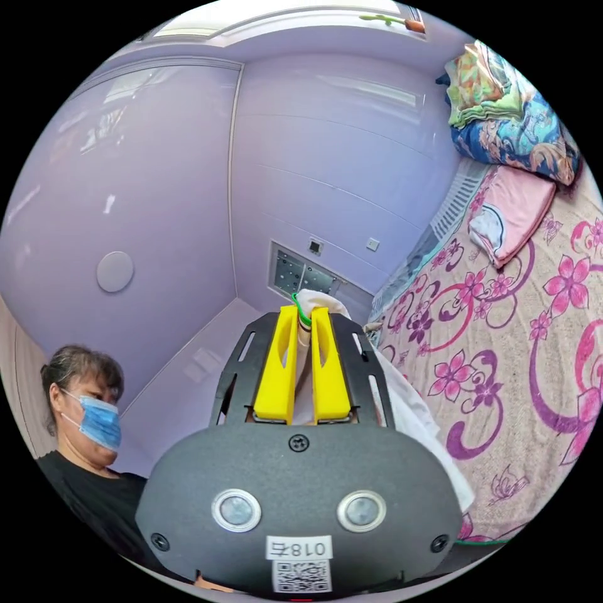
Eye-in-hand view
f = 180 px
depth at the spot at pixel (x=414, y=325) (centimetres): 66
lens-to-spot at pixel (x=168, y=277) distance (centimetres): 186
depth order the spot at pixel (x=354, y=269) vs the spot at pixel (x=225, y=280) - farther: spot at pixel (x=225, y=280)
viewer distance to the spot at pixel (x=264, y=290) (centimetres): 292
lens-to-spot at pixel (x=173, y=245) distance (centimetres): 168
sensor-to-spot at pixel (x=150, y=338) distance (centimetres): 202
